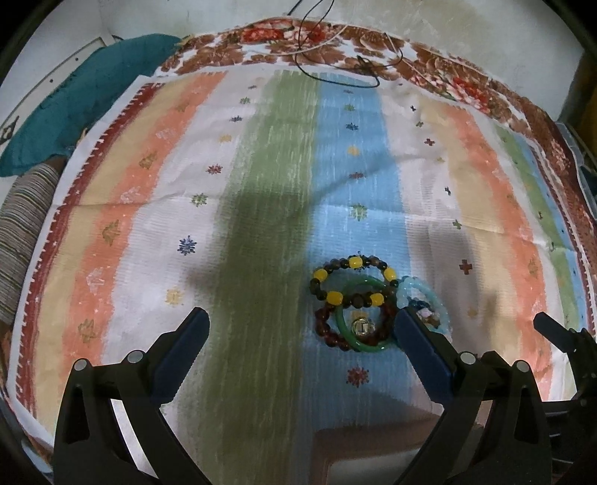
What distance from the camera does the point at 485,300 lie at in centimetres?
21.3

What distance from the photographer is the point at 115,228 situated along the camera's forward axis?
0.230 metres

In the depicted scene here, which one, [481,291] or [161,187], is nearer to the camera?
[481,291]

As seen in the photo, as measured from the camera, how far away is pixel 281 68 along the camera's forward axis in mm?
421

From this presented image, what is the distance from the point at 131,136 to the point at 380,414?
0.573 m

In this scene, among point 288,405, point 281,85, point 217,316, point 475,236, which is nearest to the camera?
point 288,405

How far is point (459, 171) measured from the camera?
0.304 m

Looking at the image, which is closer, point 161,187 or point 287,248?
point 287,248

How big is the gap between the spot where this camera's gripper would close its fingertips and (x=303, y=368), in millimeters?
92

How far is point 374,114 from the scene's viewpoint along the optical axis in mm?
350

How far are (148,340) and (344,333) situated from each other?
193 mm

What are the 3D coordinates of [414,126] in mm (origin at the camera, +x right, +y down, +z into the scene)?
(207, -221, 346)

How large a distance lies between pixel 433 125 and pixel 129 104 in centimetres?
70.9

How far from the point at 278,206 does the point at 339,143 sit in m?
0.141

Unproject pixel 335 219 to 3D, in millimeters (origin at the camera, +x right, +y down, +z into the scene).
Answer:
(37, -30, 252)

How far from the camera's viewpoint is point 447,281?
0.223 meters

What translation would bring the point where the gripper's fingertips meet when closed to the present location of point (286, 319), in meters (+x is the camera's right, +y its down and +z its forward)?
(-0.014, 0.033, 0.074)

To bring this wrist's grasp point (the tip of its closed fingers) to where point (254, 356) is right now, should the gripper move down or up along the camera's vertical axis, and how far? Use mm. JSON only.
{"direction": "down", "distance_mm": 64}

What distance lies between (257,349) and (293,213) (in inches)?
5.81

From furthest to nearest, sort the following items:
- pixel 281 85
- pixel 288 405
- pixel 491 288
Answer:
pixel 281 85 → pixel 491 288 → pixel 288 405

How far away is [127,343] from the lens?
0.569 feet

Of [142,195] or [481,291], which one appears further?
[142,195]

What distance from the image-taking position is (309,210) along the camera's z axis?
0.840 feet

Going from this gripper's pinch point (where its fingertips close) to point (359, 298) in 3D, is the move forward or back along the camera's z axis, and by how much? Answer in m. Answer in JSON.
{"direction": "forward", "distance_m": 0.075}

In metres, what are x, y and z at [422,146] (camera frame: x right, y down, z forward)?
(0.201, -0.167, 0.321)

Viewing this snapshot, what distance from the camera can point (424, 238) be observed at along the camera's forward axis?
9.67 inches

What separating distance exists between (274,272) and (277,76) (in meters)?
0.437
